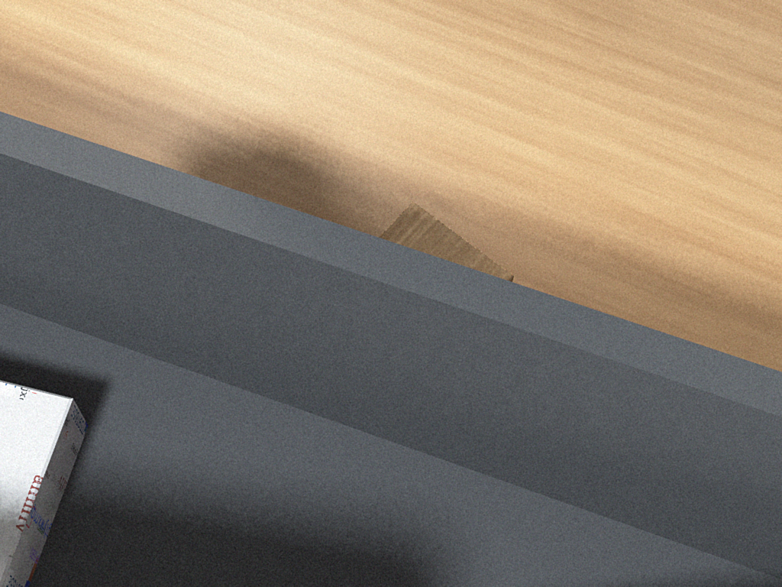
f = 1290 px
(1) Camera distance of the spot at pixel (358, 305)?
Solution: ~33.6 centimeters
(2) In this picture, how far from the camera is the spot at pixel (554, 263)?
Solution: ~45.7 centimeters
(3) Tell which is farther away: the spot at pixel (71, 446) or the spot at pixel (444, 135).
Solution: the spot at pixel (444, 135)
